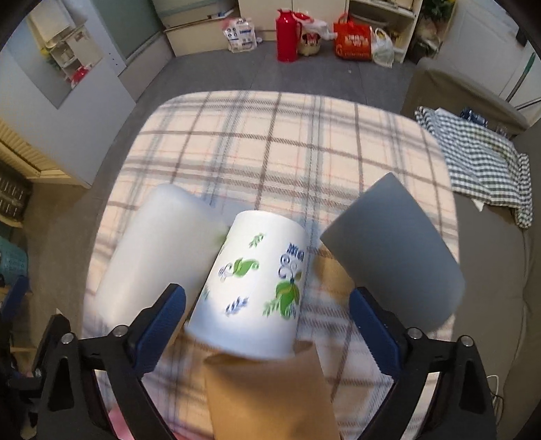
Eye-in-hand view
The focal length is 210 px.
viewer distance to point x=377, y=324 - 7.4 cm
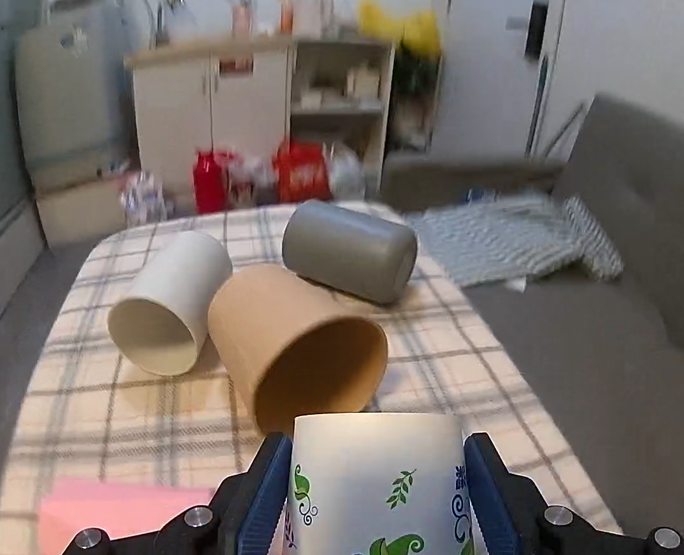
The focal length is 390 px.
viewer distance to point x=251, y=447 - 21.4 cm
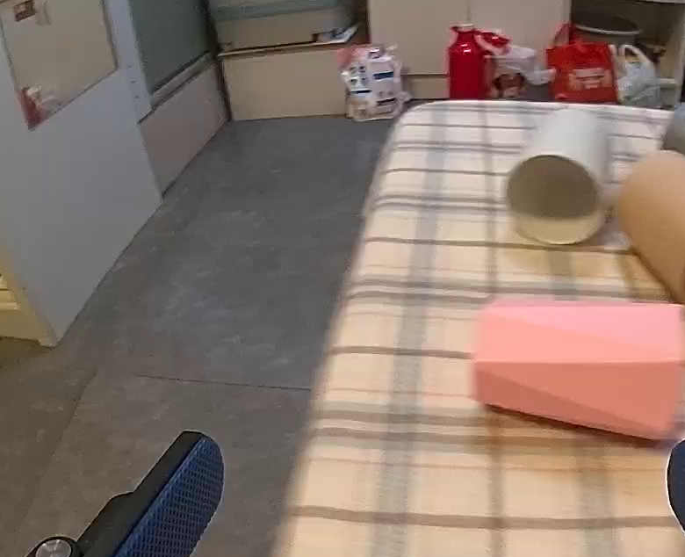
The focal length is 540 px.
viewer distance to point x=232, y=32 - 181.9 cm
